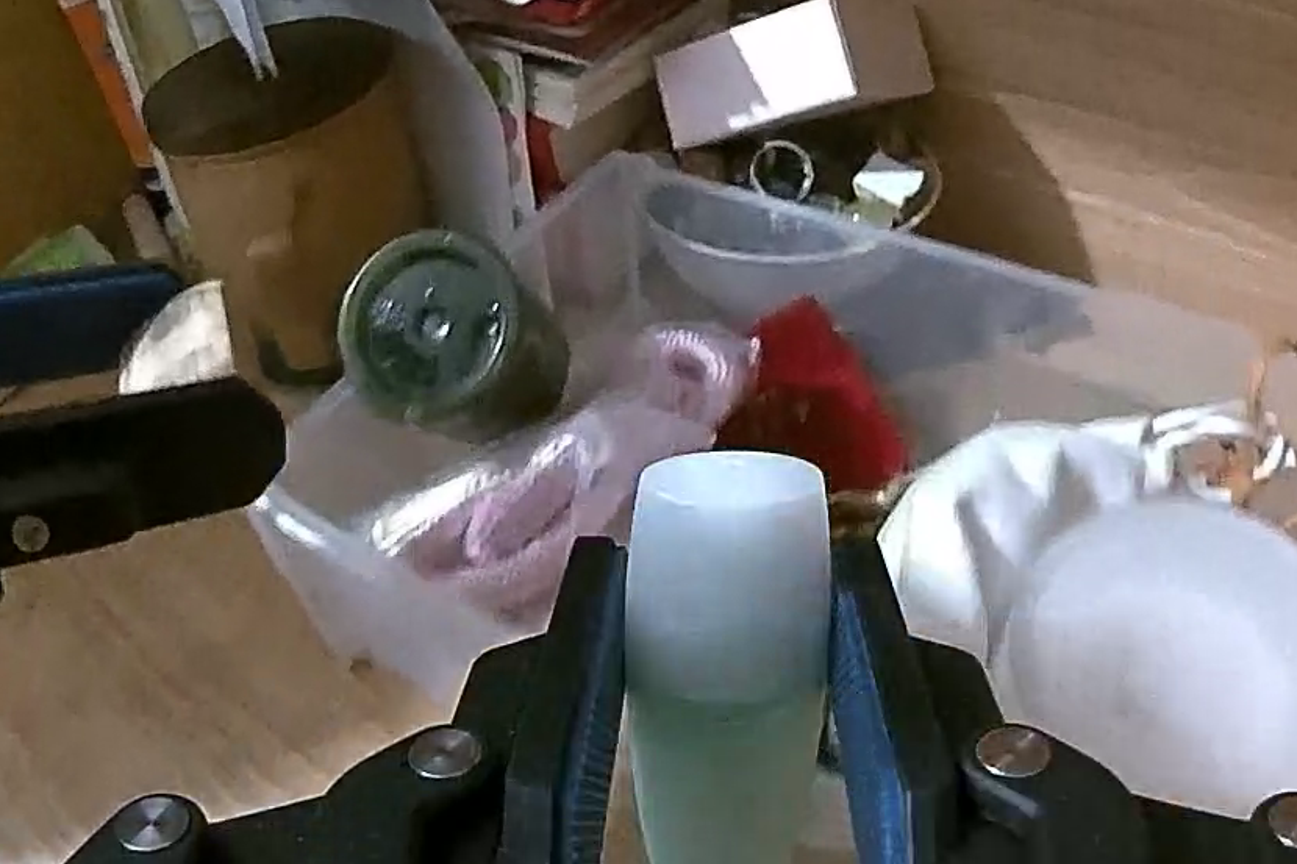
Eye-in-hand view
Were the dark green jar and the white cap at pixel 728,671 placed side by side, the wider one would be the dark green jar.
Toward the white lid, the dark green jar must move in the image in this vertical direction: down.
The vertical direction in the picture that takes the white cap at pixel 728,671 to the dark green jar is up.
